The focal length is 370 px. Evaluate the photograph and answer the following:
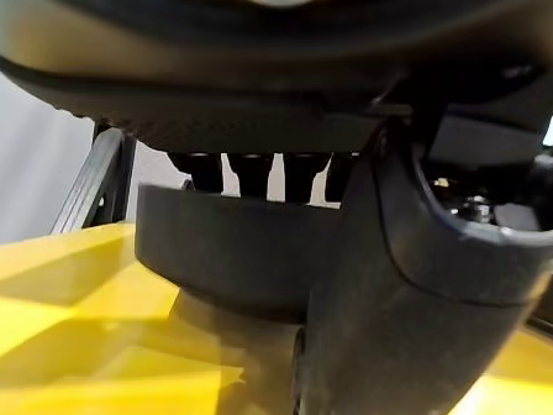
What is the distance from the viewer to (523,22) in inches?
2.06

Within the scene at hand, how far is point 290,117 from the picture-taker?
7.2 centimetres

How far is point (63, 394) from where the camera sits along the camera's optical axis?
109 millimetres

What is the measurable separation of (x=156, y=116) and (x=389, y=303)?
0.188 feet

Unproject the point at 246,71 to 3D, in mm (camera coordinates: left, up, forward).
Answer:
(5, 21, 59)

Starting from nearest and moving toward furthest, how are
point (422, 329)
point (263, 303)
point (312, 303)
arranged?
point (422, 329) < point (312, 303) < point (263, 303)

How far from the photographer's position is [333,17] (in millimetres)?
53

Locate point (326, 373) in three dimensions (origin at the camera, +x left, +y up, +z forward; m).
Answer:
(-0.010, -0.035, 0.076)

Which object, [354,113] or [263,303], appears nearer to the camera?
[354,113]

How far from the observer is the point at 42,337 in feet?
0.46

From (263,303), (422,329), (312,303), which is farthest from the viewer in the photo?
(263,303)

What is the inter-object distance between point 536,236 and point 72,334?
15.5cm

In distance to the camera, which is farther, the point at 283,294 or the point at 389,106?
the point at 283,294

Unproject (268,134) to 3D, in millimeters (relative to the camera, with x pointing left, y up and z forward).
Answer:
(2, 16, 82)

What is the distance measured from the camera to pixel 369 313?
0.07m

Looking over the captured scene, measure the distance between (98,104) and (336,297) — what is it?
5.8 centimetres

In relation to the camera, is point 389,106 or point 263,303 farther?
point 263,303

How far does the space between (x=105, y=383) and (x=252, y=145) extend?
0.294 ft

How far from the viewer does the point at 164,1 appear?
0.168 ft

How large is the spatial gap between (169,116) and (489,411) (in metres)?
0.15

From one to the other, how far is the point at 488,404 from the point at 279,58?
0.493ft

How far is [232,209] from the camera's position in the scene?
116 millimetres

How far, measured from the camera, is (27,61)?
0.06 m
